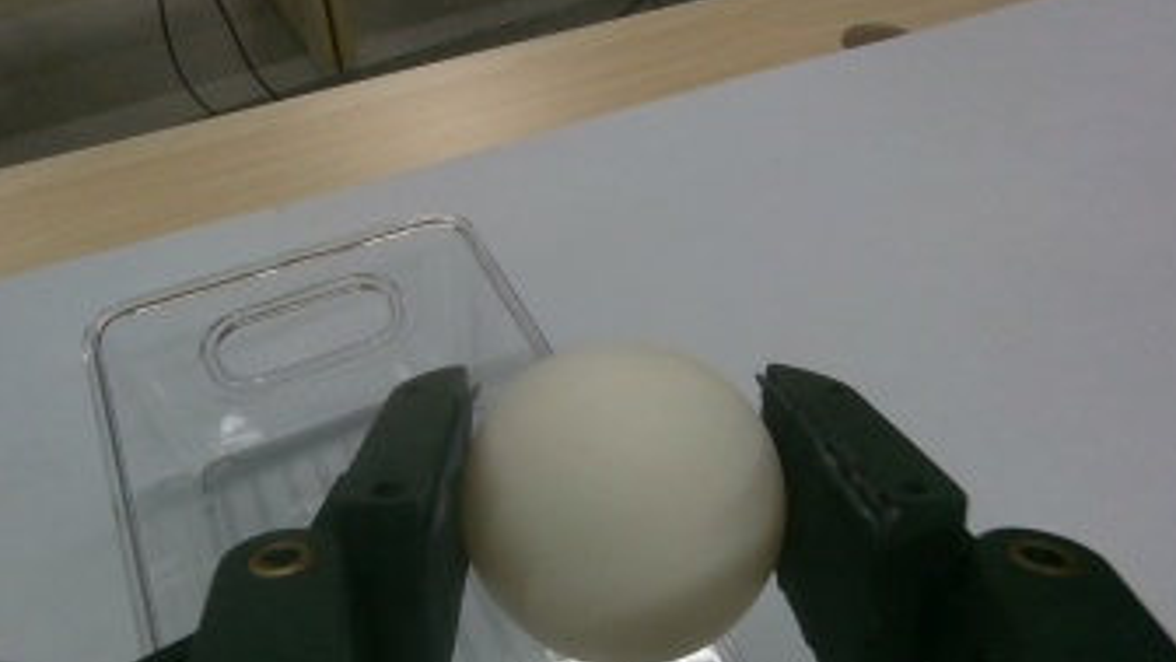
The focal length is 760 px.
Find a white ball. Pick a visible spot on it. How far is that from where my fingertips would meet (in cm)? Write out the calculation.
Where the fingertips would meet: at (607, 432), depth ≈ 11.4 cm
White ball: at (621, 513), depth ≈ 8.1 cm
Forward = object depth - fingertip depth = 8.1 - 11.4 = -3.3 cm
Right of the fingertips ≈ -0.1 cm
Down from the fingertips ≈ 0.6 cm
Distance = √(forward² + right² + down²) = √((-3.3)² + (-0.1)² + 0.6²) = 3.4 cm
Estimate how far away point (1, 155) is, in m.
1.359
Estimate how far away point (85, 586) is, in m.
0.220
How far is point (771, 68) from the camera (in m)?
0.421
